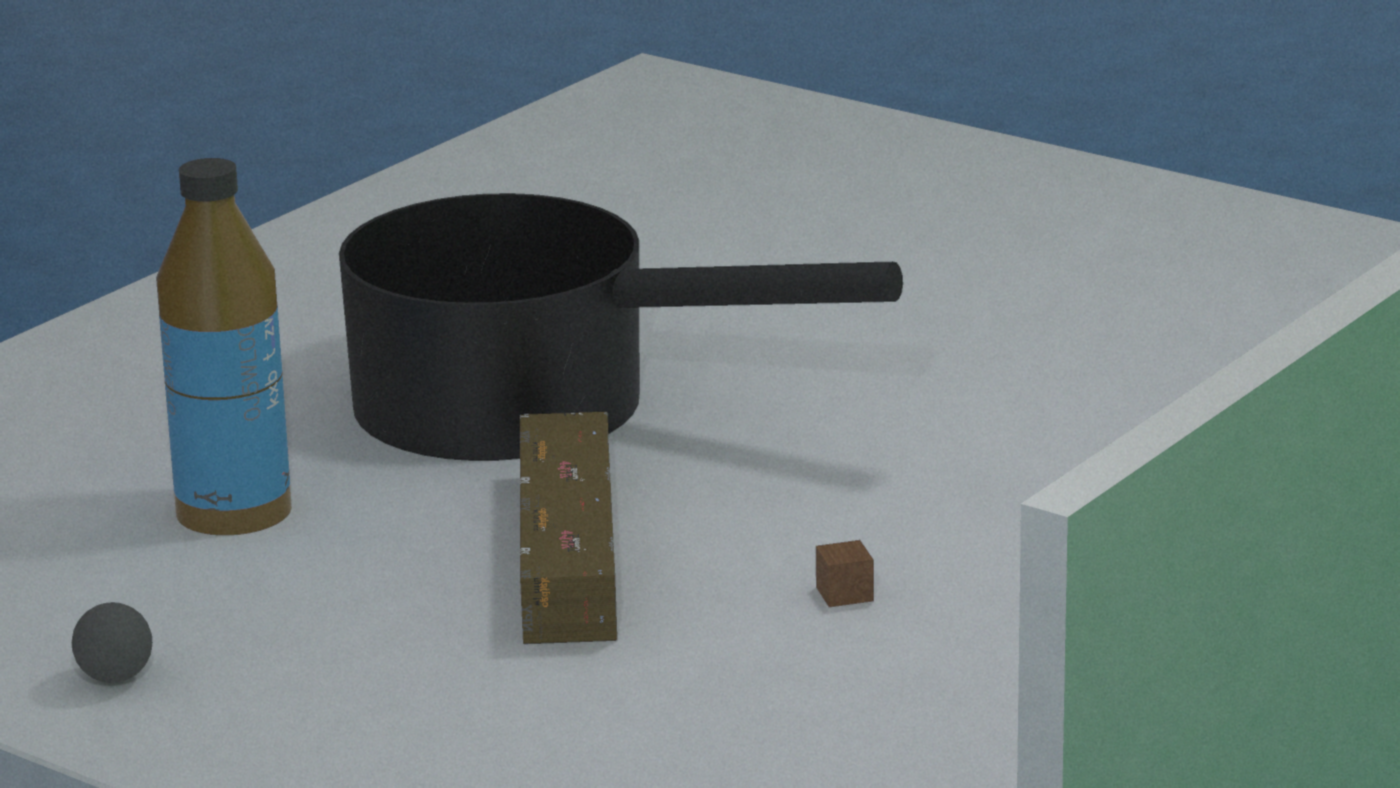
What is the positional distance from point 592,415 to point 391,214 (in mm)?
210

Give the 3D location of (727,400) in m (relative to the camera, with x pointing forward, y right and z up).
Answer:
(2.222, 0.016, -0.004)

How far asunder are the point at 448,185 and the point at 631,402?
39.6 centimetres

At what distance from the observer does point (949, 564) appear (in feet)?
6.640

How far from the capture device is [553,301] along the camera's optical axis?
2122 mm

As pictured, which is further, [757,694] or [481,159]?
[481,159]

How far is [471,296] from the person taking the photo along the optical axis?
7.503ft

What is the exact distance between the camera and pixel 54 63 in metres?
5.396

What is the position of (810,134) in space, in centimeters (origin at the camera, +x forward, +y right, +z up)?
(262.3, 7.5, 17.6)

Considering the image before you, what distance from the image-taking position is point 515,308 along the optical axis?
2.115m

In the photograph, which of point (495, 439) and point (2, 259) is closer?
point (495, 439)

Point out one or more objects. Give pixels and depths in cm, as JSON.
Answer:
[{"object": "box", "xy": [566, 529], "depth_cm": 198.4}, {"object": "ball", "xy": [112, 642], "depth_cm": 190.0}]

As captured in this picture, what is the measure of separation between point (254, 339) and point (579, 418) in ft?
0.619

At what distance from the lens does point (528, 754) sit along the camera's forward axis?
6.063 ft

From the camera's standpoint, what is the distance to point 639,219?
2485 millimetres

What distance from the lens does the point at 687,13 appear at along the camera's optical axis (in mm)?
5538

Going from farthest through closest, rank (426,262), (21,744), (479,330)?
(426,262), (479,330), (21,744)

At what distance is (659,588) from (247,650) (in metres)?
0.216
